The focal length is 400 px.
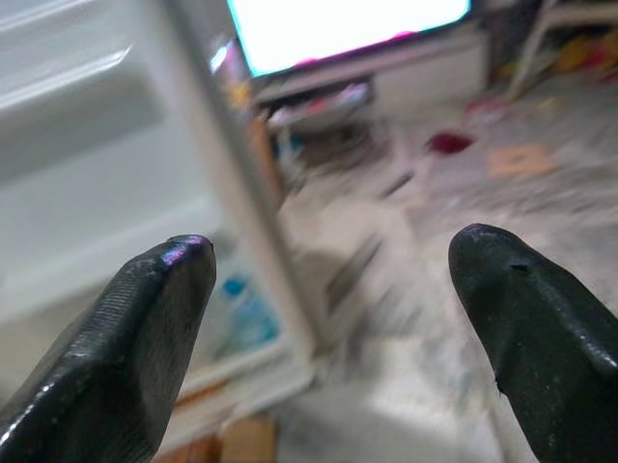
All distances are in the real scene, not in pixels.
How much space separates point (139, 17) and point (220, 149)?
151 mm

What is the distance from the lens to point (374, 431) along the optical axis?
0.85m

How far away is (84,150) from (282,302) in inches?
13.14

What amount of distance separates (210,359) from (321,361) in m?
0.23

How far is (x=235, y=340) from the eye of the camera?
2.082 ft

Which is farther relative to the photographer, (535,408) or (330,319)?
(330,319)

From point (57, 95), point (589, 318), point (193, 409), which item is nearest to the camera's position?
point (589, 318)

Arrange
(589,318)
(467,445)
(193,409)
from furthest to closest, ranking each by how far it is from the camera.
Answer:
(467,445)
(193,409)
(589,318)

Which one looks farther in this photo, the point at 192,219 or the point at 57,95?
the point at 192,219

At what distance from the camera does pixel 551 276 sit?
7.0 cm

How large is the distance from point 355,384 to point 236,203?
2.102 feet

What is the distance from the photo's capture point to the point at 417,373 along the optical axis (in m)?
0.93

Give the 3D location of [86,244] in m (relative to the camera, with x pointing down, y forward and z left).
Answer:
(0.019, 0.502, 0.290)

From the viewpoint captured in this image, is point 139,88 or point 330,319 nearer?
point 139,88

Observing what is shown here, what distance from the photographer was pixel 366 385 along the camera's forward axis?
36.80 inches

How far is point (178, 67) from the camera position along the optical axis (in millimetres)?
387

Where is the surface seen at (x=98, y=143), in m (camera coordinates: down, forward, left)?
(-0.098, 0.442, 0.243)

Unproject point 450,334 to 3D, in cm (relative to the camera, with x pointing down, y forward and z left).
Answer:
(26.2, 98.4, -34.5)

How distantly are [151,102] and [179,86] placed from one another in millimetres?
60

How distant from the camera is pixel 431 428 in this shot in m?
0.83

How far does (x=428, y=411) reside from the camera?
2.815ft

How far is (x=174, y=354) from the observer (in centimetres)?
7.7

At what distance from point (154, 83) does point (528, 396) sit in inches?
16.54
